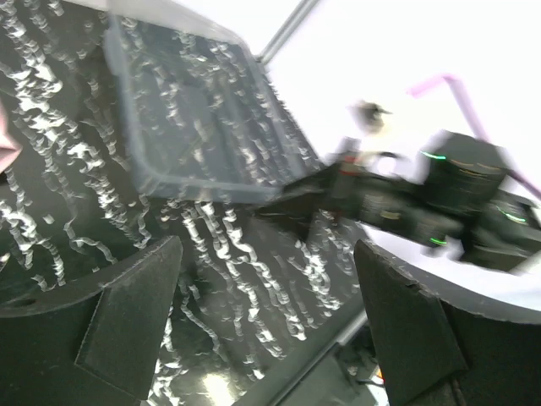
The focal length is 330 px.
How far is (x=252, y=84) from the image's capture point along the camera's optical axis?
0.850m

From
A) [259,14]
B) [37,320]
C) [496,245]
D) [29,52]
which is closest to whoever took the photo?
[37,320]

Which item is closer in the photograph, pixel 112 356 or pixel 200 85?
pixel 112 356

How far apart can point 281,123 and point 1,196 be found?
616mm

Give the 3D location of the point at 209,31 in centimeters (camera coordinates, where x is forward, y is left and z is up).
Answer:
(81.3, 15.6, 43.3)

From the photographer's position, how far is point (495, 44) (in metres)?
0.660

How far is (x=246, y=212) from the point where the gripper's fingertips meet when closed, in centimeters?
44.5

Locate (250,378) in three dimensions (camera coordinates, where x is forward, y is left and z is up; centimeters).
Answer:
(43.5, 2.8, -22.9)

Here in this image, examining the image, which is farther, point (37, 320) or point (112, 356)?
point (112, 356)

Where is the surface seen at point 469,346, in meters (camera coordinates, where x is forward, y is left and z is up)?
(0.063, -0.038, -0.027)

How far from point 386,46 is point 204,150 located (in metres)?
0.521

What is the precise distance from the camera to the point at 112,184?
17.68 inches

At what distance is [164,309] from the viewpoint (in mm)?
130

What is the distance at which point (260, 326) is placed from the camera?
487 millimetres

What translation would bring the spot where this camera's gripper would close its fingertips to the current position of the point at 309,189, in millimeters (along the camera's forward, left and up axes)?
(187, -41, 37)

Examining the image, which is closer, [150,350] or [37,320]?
[37,320]

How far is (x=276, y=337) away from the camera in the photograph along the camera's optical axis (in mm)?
495

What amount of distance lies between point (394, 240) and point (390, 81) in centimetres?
39.7

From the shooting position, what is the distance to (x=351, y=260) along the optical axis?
28.51 inches

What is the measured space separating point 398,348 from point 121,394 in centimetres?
8.3

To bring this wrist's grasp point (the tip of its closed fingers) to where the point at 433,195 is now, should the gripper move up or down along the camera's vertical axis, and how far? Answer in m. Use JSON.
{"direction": "up", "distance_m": 0.029}

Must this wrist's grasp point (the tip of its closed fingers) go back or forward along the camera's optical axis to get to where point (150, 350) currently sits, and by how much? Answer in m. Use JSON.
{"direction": "back", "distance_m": 0.032}

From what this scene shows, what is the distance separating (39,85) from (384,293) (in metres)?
0.536

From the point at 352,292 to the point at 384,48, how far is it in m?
0.579

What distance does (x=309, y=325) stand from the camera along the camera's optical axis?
55.0 centimetres

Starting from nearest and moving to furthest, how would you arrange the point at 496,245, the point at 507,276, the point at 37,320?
1. the point at 37,320
2. the point at 496,245
3. the point at 507,276

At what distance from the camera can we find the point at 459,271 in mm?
773
